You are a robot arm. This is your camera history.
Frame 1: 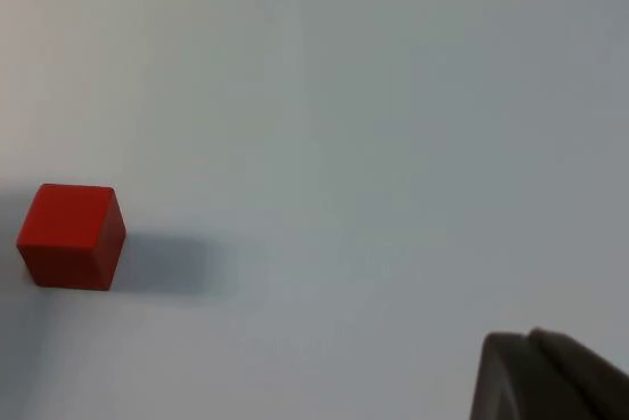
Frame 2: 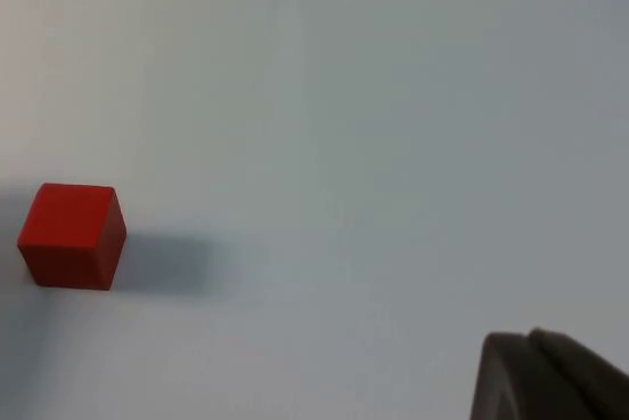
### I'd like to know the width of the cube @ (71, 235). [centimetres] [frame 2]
About 7.0cm

